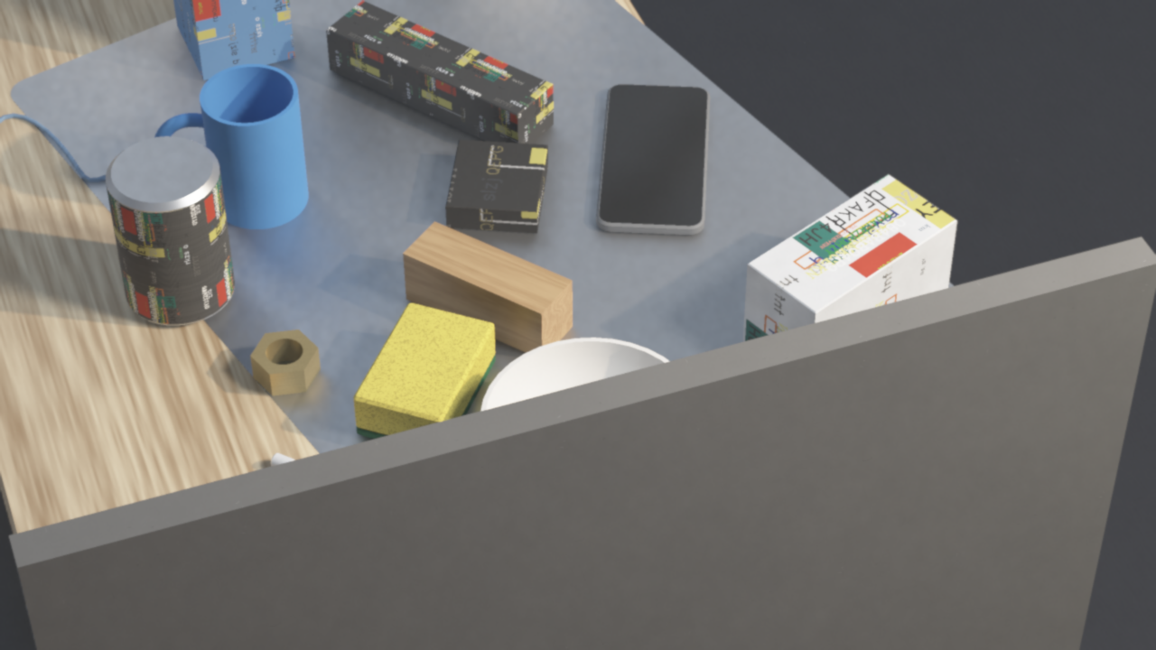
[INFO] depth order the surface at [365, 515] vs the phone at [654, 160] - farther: the phone at [654, 160]
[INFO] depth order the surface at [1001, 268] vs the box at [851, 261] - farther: the surface at [1001, 268]
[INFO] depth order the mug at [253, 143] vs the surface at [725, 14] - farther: the surface at [725, 14]
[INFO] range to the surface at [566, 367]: 1.64 meters
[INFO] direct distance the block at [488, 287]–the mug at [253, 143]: 0.19 meters
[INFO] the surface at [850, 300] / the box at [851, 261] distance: 0.03 meters
